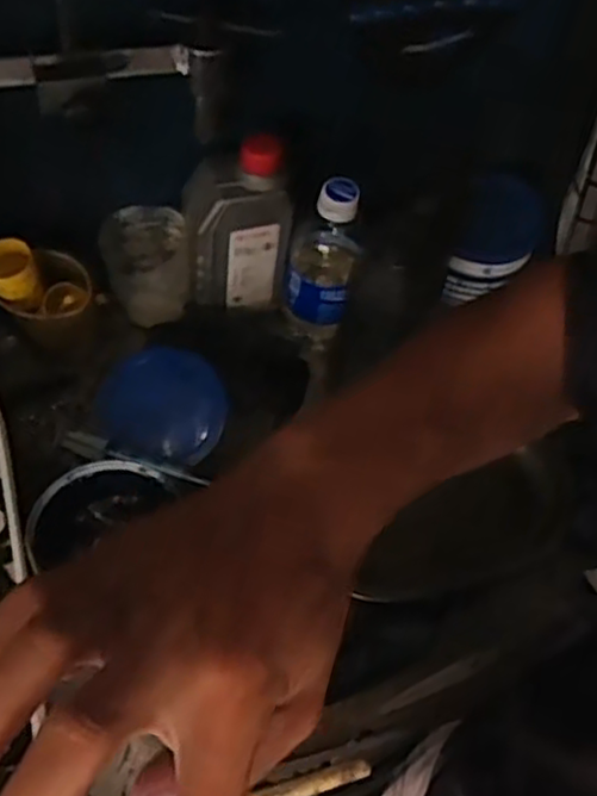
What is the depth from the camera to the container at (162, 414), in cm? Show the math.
Edges: (97, 407), (229, 407)
Real size parallel to the image plane: about 10.9 cm
Size in pixels = 229 - 97 = 132 px
Focal length: about 820 px
Distance from the camera = focal length * real size / size in pixels = 820 * 10.9 / 132 = 67.7 cm
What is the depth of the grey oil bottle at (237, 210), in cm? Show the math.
Edges: (253, 134), (252, 309)
Real size parallel to the image plane: about 14.2 cm
Size in pixels = sqrt((253 - 252)^2 + (309 - 134)^2) = 175 px
Distance from the camera = focal length * real size / size in pixels = 820 * 14.2 / 175 = 66.5 cm
